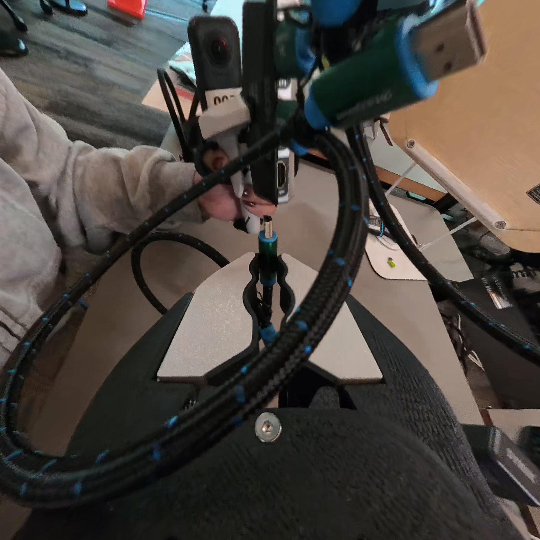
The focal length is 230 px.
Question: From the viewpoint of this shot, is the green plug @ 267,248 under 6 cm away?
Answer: no

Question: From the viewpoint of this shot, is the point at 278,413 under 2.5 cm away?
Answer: no

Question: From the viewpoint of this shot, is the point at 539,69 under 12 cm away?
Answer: no

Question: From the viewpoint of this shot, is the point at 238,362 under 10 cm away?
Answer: yes

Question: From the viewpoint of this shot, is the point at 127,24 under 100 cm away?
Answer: no

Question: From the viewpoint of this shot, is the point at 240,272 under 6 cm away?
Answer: no

